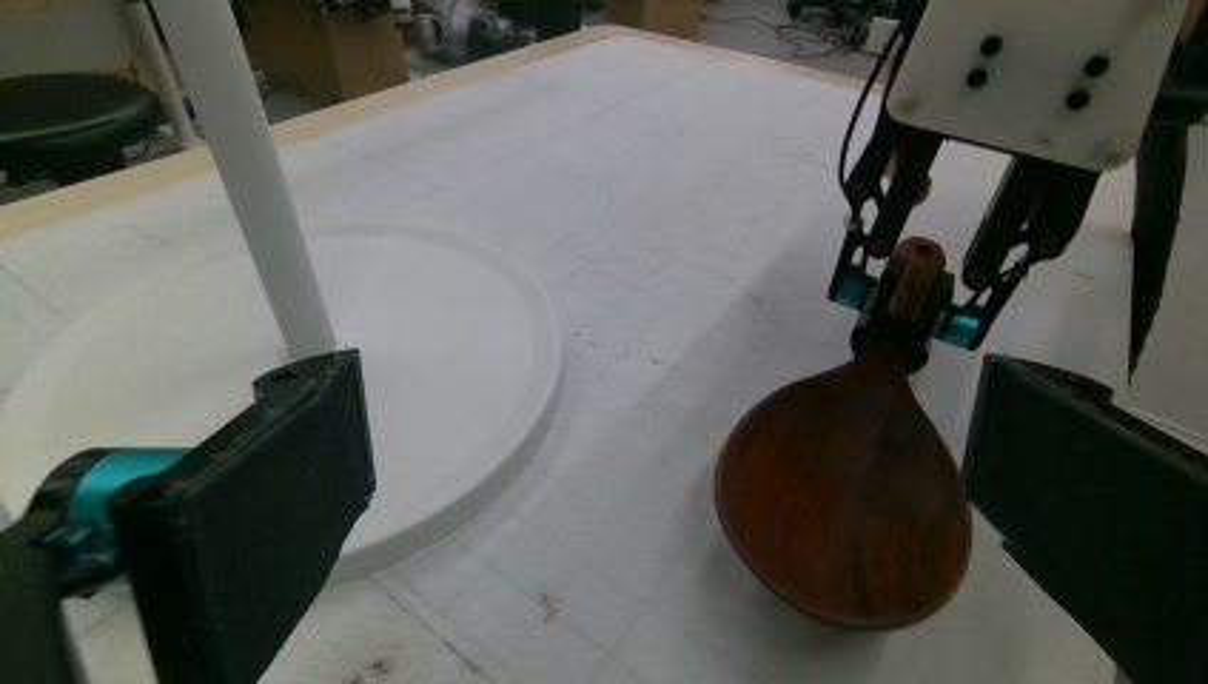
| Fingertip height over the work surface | 10.2 centimetres. |
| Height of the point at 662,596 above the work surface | 0.0 centimetres. |
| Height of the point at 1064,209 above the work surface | 9.3 centimetres. |
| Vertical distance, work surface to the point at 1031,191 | 9.7 centimetres. |
